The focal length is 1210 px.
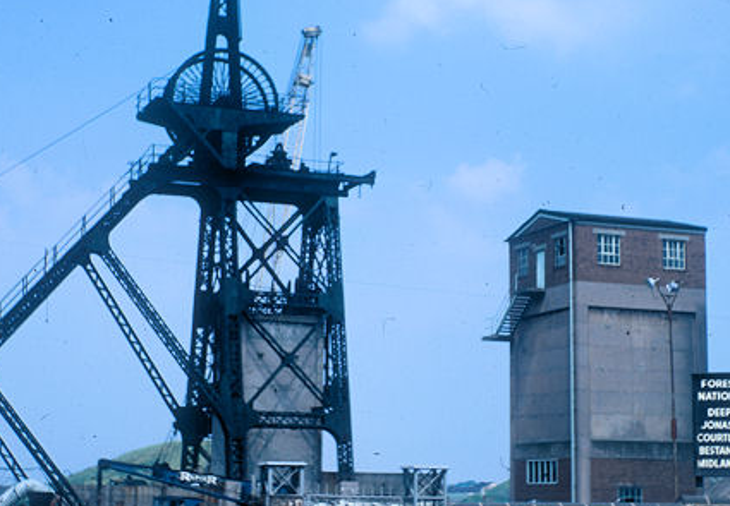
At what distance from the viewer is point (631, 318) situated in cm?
5280

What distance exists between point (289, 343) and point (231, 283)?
371cm

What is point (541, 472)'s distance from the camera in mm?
53069

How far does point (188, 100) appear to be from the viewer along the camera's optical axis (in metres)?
45.3

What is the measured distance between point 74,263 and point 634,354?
24.5 m

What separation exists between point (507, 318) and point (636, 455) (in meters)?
8.64

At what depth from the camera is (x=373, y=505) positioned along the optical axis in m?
16.1

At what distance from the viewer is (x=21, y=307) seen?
4065cm

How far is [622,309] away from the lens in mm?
52673

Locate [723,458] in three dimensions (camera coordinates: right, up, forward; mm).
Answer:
(8412, -4829, 28421)

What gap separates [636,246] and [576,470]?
10363 millimetres

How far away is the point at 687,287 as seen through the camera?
53.6 metres

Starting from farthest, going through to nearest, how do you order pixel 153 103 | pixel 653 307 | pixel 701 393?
pixel 653 307, pixel 153 103, pixel 701 393

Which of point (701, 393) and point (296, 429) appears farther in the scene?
point (296, 429)

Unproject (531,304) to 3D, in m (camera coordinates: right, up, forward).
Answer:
(7.57, -2.34, 55.13)

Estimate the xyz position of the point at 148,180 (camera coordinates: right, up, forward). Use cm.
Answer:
(-772, 258, 4342)

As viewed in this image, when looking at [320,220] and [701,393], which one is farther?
[320,220]

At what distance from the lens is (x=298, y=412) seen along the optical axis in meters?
46.7

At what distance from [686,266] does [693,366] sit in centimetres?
454

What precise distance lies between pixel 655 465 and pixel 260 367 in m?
17.9

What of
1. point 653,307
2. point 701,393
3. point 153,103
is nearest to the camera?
point 701,393

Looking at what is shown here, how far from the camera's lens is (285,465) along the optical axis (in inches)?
680
